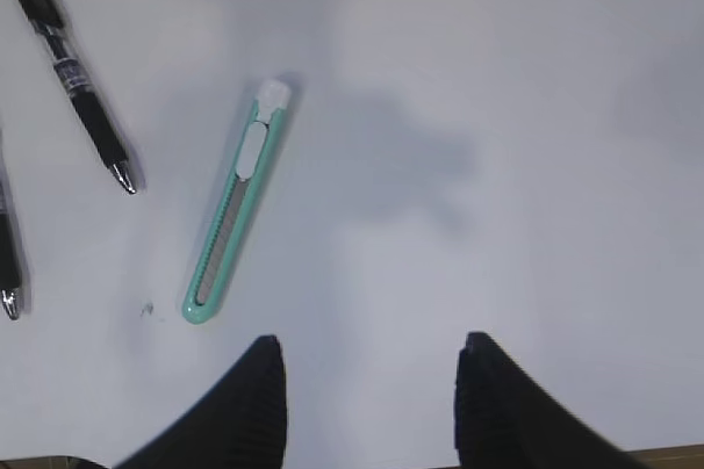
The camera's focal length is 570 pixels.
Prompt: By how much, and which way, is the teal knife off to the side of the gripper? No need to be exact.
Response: Estimate: 63mm to the left.

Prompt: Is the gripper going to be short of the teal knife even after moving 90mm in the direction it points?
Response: yes

